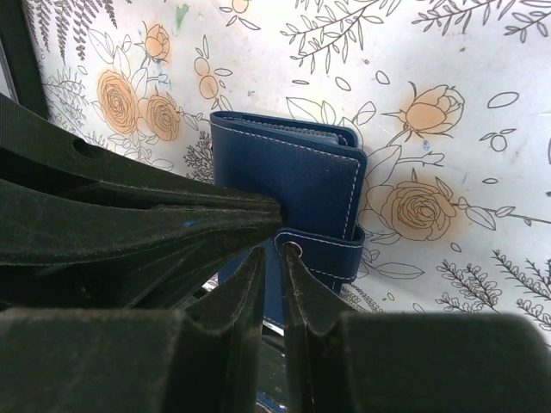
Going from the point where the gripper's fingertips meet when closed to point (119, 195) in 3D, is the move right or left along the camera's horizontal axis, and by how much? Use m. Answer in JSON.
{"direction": "left", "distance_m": 0.047}

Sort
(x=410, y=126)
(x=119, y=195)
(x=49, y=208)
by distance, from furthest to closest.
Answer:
(x=410, y=126) > (x=119, y=195) > (x=49, y=208)

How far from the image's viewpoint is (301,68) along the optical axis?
13.9 centimetres

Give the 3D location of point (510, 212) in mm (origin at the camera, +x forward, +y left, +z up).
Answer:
(118, -83, -1)

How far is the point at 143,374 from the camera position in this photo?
0.030m

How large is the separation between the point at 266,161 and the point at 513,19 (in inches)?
3.73

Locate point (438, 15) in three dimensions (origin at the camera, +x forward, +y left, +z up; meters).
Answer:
(0.107, -0.052, 0.063)

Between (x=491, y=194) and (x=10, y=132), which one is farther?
(x=491, y=194)

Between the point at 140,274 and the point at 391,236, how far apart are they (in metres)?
0.103

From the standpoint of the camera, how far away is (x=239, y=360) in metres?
0.066

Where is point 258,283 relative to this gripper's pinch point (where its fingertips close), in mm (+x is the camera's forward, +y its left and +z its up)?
(-37, 4, -5)

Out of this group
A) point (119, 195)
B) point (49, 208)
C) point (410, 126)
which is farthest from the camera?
point (410, 126)

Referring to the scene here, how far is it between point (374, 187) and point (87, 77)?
0.198 meters

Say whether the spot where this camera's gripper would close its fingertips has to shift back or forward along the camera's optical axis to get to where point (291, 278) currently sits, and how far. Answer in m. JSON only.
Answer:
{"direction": "back", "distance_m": 0.045}

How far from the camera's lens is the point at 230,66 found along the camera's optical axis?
157 mm

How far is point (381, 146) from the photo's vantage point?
13.4cm

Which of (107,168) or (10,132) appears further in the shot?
(107,168)

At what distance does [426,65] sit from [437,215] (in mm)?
56

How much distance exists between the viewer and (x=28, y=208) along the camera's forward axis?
0.079 meters

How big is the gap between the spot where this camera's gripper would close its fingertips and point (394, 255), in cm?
5.4

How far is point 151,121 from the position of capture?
7.96 inches

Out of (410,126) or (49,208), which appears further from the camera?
(410,126)

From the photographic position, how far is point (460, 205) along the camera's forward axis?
0.126 meters

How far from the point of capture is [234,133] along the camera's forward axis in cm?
15.1

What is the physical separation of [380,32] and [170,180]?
0.091 metres

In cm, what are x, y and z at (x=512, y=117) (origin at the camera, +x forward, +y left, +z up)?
(10.7, -7.6, 3.0)
